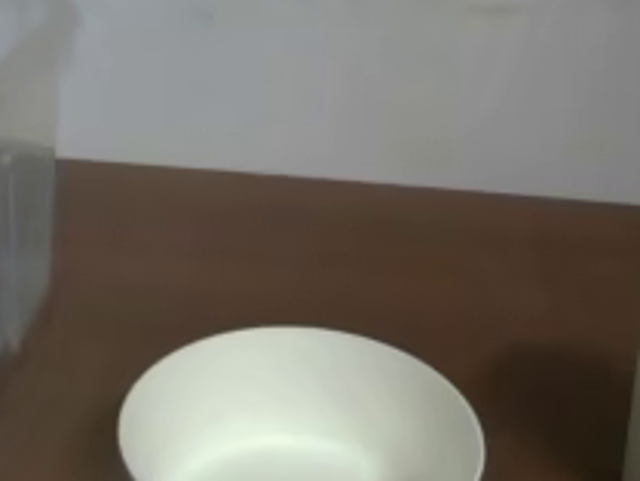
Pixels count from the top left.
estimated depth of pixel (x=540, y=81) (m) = 0.59
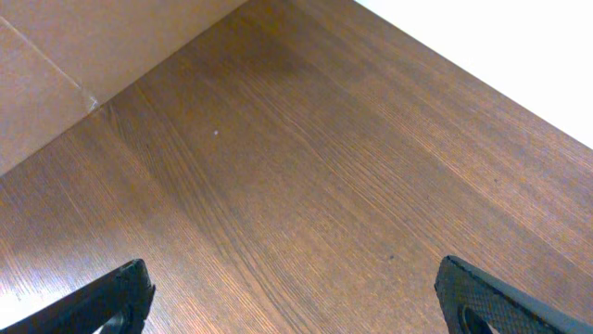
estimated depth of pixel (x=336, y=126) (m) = 0.42
